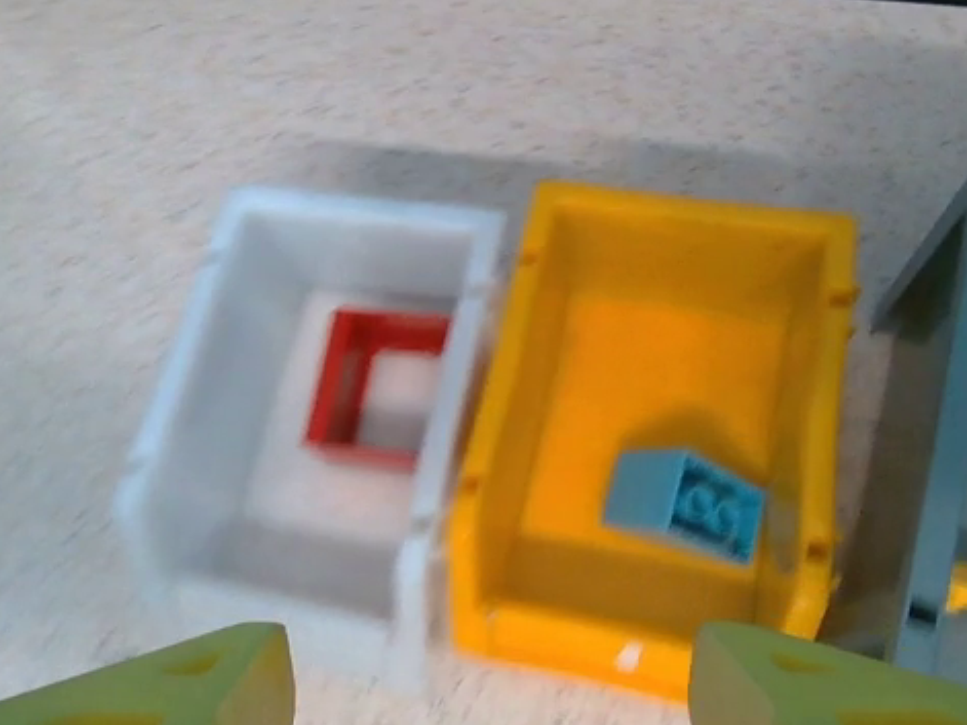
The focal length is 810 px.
Rotating the image by a full turn, which half holds the white bin near 243,524, right or left?
Left

If one sentence says the yellow bin near 668,323 is not left of centre and another says the yellow bin near 668,323 is not right of centre, which sentence is correct, the first or the second?
The first

